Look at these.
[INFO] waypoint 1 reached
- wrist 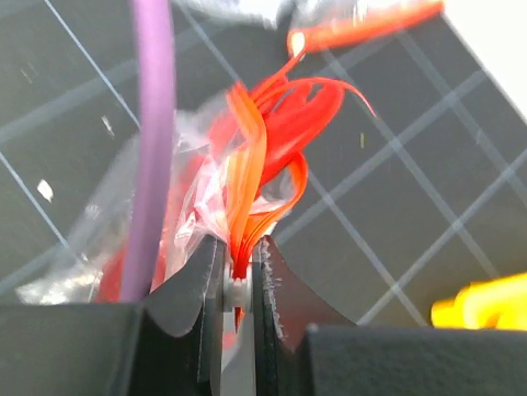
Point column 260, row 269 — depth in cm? It's 10.7 cm away.
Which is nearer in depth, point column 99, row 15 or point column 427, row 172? That's point column 99, row 15.
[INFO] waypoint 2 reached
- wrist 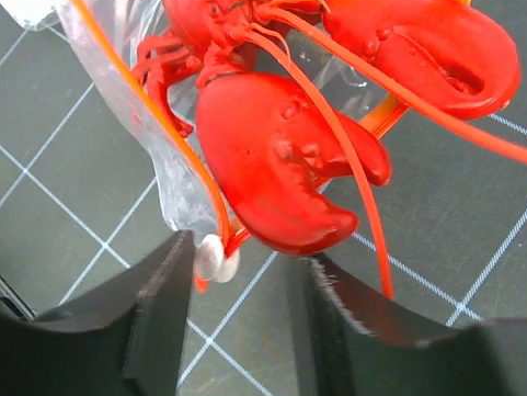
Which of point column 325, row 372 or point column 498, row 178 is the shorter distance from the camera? Closer: point column 325, row 372
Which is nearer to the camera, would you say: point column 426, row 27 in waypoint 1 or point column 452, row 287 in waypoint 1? Looks like point column 452, row 287 in waypoint 1.
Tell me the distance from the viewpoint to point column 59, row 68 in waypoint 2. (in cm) The camera is 35.7 cm from point column 59, row 68 in waypoint 2.
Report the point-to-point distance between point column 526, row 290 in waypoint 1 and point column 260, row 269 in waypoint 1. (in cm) ~38.6 cm
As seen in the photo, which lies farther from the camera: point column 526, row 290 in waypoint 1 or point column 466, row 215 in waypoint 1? Point column 466, row 215 in waypoint 1 lies farther out.
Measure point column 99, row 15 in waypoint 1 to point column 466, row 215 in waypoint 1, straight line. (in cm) The distance is about 42.7 cm.
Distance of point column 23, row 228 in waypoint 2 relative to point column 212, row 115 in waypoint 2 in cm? It comes to 25.8 cm.
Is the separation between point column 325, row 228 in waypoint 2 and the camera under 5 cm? No.
